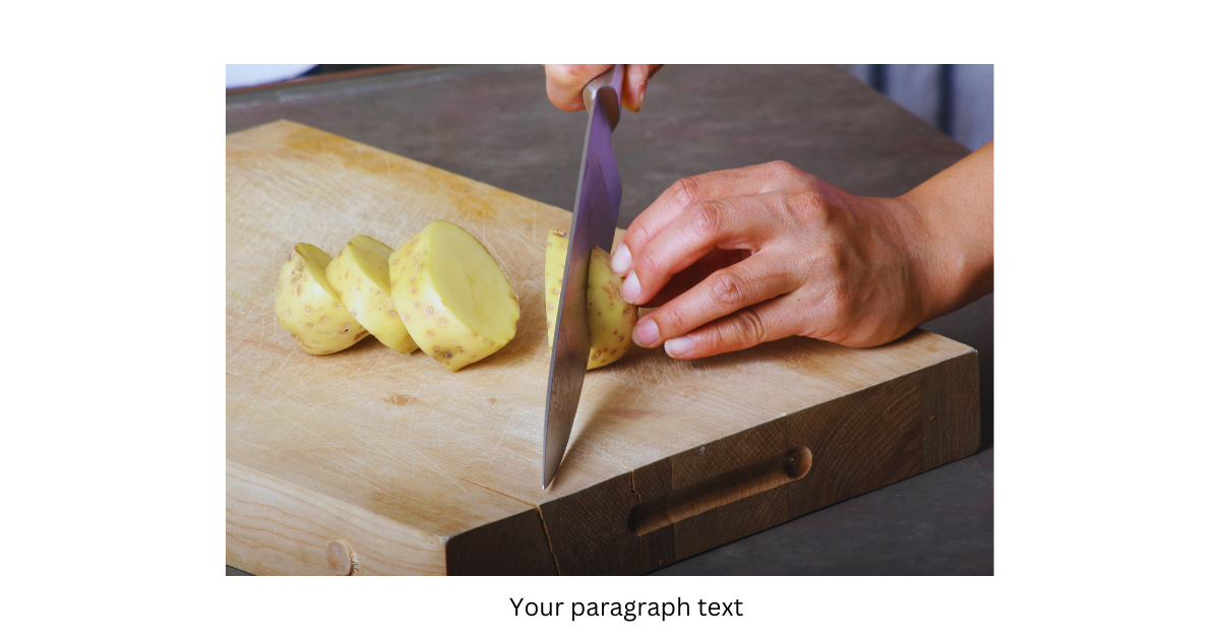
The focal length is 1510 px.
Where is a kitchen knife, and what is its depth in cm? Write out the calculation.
Position in the image: (578, 262)
Opposite edges: (545, 486), (615, 65)
Size in pixels = √((615 - 545)² + (486 - 65)²) = 427 px
Actual size ≈ 19.4 cm
Depth = focal length · actual size / size in pixels = 1510 · 19.4 / 427 = 68.6 cm
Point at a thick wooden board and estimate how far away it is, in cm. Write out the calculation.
Position in the image: (487, 420)
Opposite edges: (225, 353), (975, 450)
Size in pixels = √((975 - 225)² + (450 - 353)²) = 756 px
Actual size ≈ 34.9 cm
Depth = focal length · actual size / size in pixels = 1510 · 34.9 / 756 = 69.7 cm
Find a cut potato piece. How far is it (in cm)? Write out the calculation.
Position in the image: (452, 295)
Opposite edges: (416, 234), (489, 355)
Size in pixels = √((489 - 416)² + (355 - 234)²) = 141 px
Actual size ≈ 6.7 cm
Depth = focal length · actual size / size in pixels = 1510 · 6.7 / 141 = 71.8 cm
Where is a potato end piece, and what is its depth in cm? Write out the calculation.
Position in the image: (597, 301)
Opposite edges: (550, 230), (621, 356)
Size in pixels = √((621 - 550)² + (356 - 230)²) = 145 px
Actual size ≈ 6.8 cm
Depth = focal length · actual size / size in pixels = 1510 · 6.8 / 145 = 70.8 cm
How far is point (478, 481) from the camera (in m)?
0.648
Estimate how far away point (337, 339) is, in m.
0.742
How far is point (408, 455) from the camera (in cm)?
66.8
